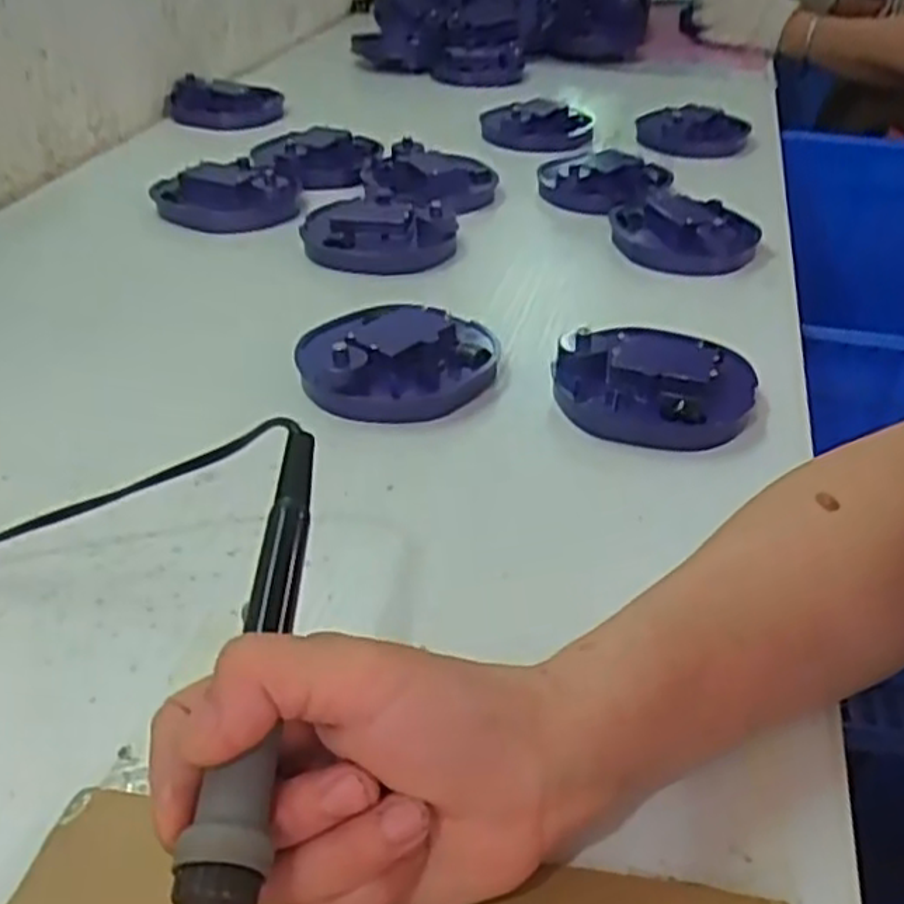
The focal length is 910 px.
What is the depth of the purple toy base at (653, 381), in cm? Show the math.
Opposite edges: (551, 371), (754, 405)
Physical size ≈ 11.3 cm
Size in pixels = √((754 − 551)² + (405 − 371)²) = 206 px
Distance from the camera = focal length × physical size / size in pixels = 910 × 11.3 / 206 = 49.9 cm
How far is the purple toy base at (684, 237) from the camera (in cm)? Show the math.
Opposite edges: (608, 217), (755, 251)
Physical size ≈ 11.4 cm
Size in pixels = √((755 − 608)² + (251 − 217)²) = 151 px
Distance from the camera = focal length × physical size / size in pixels = 910 × 11.4 / 151 = 68.7 cm
